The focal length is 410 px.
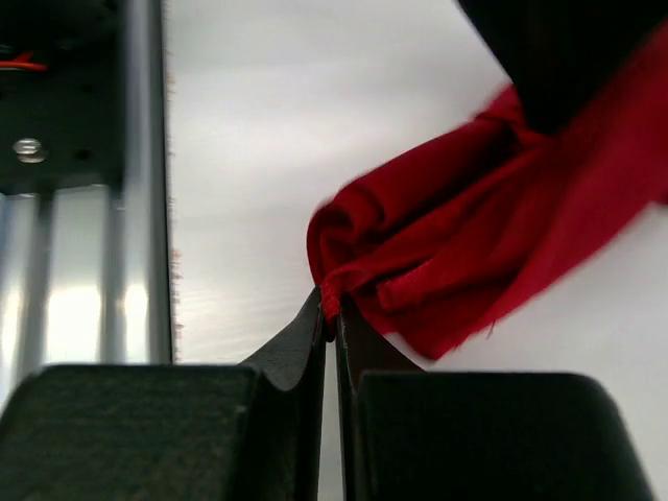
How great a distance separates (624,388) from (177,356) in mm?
181

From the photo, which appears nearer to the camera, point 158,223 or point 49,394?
point 49,394

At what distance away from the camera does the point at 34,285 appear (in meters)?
0.166

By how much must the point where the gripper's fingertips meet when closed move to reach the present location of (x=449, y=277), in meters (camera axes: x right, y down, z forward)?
(0.044, -0.008, 0.000)

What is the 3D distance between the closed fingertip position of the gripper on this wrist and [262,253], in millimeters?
45

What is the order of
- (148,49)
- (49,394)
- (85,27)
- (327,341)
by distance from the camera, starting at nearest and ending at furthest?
(49,394), (327,341), (85,27), (148,49)

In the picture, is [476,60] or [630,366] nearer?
[630,366]

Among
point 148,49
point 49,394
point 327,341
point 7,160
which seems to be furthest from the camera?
point 148,49

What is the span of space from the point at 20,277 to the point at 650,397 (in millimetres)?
263

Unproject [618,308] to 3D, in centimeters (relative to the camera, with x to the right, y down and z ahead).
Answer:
(12.5, 2.6, 17.9)

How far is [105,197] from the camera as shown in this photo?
18.5 centimetres

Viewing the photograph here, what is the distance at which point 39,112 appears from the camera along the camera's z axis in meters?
0.193

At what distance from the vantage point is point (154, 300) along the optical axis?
0.168m

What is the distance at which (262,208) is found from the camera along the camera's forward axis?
18.9 centimetres

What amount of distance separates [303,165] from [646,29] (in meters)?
0.136

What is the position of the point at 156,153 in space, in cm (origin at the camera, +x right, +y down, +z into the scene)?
(-8.7, -4.7, 19.8)

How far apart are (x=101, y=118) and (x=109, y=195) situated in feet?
0.130

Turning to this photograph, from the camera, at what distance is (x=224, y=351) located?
162 millimetres

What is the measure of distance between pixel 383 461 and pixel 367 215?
0.130 meters

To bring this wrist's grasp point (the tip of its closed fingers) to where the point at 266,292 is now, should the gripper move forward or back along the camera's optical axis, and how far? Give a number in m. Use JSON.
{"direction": "forward", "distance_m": 0.023}

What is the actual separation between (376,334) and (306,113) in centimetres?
14.7

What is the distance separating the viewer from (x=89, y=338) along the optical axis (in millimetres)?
160

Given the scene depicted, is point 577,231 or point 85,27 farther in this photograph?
point 85,27

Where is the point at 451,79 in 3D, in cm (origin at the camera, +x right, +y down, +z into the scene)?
(6.5, -9.6, 22.9)

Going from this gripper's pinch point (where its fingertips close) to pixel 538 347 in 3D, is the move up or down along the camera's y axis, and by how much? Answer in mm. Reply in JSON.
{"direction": "down", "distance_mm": 23}

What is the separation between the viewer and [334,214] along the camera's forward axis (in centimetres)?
16.0

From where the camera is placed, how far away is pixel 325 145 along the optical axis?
0.674 feet
